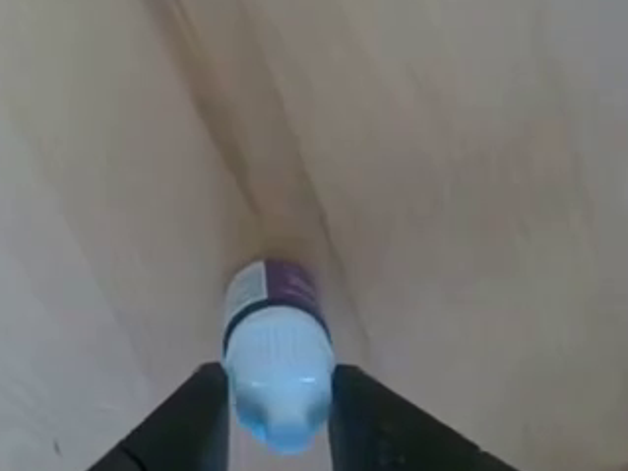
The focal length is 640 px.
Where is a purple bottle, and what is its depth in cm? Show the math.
Position in the image: (276, 341)
Endpoints: (223, 352), (333, 360)
Size in pixels = sqrt((333 - 223)^2 + (360 - 352)^2) = 110 px
Actual size ≈ 1.7 cm
Distance = focal length * actual size / size in pixels = 640 * 1.7 / 110 = 9.9 cm
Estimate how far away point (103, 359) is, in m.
0.137
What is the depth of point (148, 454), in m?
0.071
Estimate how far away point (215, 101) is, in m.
0.118
